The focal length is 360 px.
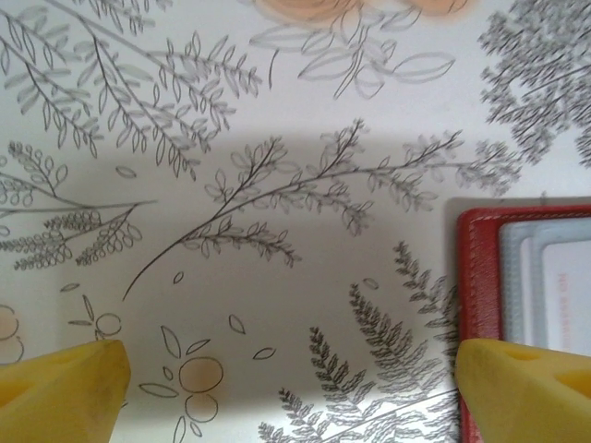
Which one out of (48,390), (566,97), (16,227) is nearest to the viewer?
(48,390)

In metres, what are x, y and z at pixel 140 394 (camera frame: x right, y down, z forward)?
(-0.046, 0.051, 0.105)

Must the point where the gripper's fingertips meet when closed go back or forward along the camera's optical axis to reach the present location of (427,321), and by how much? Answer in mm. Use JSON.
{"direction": "forward", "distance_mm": 21}

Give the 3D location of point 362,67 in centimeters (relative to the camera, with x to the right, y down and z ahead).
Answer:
(2.0, -4.8, 11.1)

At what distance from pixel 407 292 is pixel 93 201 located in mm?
98

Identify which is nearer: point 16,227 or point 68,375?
point 68,375

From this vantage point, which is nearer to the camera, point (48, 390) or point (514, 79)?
point (48, 390)

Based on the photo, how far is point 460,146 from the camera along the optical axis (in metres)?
0.116

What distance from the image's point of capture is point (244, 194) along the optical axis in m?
0.107

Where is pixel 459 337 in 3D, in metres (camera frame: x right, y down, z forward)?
(0.052, 0.038, 0.117)

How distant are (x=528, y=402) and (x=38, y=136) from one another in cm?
13.7

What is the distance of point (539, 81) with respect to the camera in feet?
0.390

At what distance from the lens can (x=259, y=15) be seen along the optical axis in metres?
0.107

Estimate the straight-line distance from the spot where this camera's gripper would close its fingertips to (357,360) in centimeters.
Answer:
2.7

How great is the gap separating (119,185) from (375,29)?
0.091 metres

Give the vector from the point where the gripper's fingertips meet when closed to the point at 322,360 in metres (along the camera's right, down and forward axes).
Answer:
(0.006, 0.008, 0.017)

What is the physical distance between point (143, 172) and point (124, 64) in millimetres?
31

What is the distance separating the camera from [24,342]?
0.100 metres

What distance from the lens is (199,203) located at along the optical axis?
10.6 centimetres

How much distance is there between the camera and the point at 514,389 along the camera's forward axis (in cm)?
7.6

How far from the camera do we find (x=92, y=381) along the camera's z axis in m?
0.074

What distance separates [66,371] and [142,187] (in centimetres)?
5.3

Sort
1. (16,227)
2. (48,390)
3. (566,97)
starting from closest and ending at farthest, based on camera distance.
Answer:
(48,390) < (16,227) < (566,97)

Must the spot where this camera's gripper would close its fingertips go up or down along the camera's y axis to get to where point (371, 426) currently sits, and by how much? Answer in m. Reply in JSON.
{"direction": "down", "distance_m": 0.031}

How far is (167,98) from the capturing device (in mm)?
104

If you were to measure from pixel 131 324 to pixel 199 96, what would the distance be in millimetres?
69
